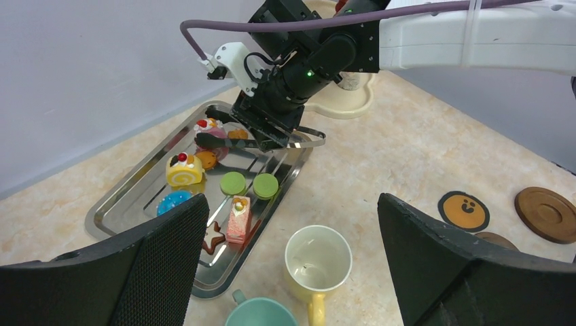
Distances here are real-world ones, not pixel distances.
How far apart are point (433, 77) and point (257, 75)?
0.550 m

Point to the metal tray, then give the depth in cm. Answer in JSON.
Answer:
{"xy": [125, 194], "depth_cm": 49.2}

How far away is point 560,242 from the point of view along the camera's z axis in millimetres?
488

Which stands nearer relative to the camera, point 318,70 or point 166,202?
point 318,70

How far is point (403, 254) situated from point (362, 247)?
1.215 feet

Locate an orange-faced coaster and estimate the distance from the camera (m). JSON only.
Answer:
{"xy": [462, 210], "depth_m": 0.520}

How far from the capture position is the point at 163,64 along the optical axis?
57.4 centimetres

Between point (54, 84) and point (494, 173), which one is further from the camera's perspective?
point (494, 173)

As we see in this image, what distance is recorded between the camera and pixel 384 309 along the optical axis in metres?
0.410

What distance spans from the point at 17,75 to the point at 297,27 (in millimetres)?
421

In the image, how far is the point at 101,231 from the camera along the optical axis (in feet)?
1.450

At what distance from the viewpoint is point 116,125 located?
0.573 meters

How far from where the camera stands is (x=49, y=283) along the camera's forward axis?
52mm

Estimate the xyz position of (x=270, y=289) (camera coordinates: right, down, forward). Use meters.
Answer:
(-0.032, 0.180, 0.416)

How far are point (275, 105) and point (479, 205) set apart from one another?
1.355ft

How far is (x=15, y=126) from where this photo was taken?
45.7 cm

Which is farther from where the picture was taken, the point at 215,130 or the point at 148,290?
the point at 215,130

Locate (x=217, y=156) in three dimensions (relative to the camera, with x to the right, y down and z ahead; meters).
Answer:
(-0.143, -0.012, 0.555)

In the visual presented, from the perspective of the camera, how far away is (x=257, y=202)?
1.654 ft

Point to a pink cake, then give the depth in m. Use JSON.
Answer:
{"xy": [210, 129], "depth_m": 0.535}
